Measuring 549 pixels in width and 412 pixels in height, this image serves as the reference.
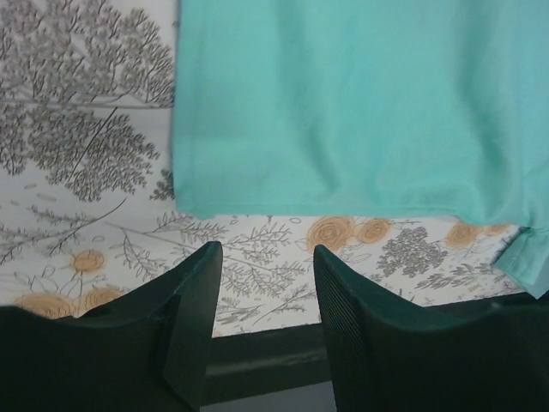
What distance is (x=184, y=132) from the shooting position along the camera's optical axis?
0.605 feet

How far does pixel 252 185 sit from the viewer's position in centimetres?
21.5

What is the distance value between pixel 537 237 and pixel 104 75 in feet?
1.316

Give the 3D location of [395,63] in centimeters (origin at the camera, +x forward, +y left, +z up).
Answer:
(19.8, -7.6, 8.7)

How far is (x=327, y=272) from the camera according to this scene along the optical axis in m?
0.110

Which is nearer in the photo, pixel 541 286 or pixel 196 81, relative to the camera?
pixel 196 81

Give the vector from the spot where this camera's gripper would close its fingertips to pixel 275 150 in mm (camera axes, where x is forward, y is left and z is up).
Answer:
(56, -6, 54)

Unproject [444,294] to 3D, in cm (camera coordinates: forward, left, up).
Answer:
(37.4, -19.8, -9.6)

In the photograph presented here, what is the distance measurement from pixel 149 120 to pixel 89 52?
4.0 centimetres

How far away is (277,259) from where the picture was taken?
0.872 feet

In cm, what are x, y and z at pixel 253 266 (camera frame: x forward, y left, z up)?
(26.3, 1.1, -4.5)

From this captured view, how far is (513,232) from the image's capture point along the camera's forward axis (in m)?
0.340

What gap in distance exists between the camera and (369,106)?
209 mm

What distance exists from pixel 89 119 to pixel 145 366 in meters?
0.148

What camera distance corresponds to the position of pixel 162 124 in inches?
7.13

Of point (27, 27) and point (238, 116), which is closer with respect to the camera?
point (27, 27)

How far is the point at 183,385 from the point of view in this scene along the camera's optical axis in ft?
0.285

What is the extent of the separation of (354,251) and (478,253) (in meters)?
0.155

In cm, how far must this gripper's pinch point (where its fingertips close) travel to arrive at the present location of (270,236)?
10.0

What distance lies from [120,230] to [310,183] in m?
0.125

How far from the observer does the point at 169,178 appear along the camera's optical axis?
201 mm

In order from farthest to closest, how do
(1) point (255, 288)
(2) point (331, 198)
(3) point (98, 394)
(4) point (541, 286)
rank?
(4) point (541, 286)
(1) point (255, 288)
(2) point (331, 198)
(3) point (98, 394)

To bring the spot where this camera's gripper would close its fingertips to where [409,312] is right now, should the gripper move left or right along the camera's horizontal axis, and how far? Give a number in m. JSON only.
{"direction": "right", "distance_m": 0.032}

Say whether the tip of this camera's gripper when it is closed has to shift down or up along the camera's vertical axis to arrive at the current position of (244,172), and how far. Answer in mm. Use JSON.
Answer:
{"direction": "up", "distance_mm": 41}

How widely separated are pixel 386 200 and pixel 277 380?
0.822 ft

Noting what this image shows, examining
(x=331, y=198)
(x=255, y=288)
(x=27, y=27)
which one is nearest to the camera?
(x=27, y=27)

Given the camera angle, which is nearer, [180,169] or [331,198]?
[180,169]
